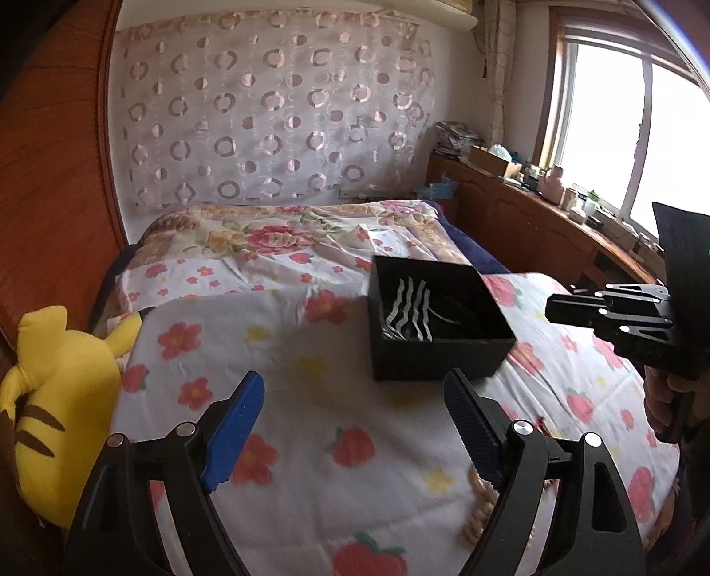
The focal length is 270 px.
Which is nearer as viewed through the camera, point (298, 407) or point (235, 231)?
point (298, 407)

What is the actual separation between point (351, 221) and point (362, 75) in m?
1.259

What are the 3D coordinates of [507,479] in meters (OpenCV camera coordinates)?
(0.041, 0.048, 0.053)

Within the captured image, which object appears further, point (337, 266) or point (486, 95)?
point (486, 95)

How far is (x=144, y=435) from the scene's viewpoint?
0.518 feet

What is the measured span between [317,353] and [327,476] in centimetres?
11.9

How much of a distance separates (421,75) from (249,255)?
189.5 centimetres

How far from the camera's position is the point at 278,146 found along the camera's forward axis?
1.608 meters

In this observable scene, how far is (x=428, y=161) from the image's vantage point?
2.002 m

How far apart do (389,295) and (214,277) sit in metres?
0.645

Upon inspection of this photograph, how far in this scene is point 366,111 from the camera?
1611 mm

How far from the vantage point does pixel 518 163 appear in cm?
148.8

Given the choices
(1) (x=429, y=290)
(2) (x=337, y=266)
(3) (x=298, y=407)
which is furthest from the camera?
(2) (x=337, y=266)

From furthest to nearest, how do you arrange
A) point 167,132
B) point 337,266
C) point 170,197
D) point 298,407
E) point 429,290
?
point 170,197
point 167,132
point 337,266
point 429,290
point 298,407

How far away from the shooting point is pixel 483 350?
0.215 meters

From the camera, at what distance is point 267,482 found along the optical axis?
0.156m

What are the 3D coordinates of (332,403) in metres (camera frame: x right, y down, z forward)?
(-0.019, 0.085, 0.217)

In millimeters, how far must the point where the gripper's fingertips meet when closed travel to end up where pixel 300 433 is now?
101

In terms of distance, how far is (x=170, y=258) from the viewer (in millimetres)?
761

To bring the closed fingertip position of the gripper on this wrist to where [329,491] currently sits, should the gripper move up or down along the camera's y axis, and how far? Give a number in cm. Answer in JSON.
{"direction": "down", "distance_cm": 9.9}

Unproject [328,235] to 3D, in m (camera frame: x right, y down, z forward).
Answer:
(-0.102, -0.260, 1.040)

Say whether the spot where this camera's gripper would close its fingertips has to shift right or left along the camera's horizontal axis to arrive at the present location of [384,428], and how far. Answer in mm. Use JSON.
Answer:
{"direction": "right", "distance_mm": 24}

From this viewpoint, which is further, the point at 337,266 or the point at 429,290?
the point at 337,266

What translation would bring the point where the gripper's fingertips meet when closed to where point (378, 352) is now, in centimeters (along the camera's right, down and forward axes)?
(2.0, 0.7, 9.1)

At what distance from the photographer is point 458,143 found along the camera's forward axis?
68.37 inches

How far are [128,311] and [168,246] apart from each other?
42.1cm

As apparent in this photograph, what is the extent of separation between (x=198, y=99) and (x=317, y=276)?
1571mm
